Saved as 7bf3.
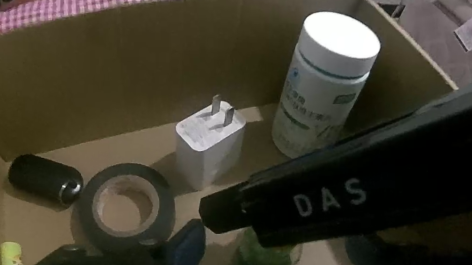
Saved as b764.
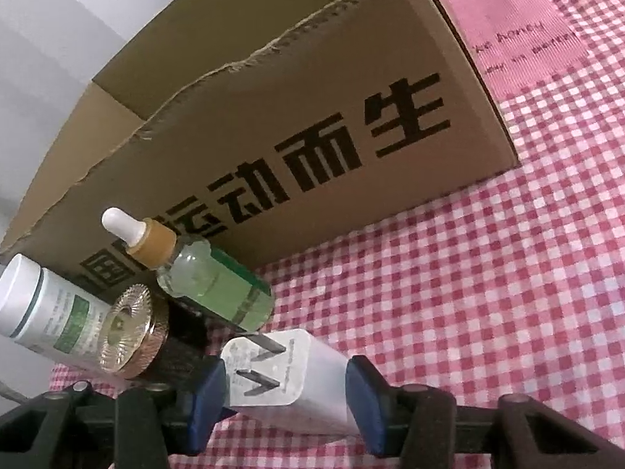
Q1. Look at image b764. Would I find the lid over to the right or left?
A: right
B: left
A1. B: left

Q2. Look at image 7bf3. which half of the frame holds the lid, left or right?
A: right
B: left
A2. A: right

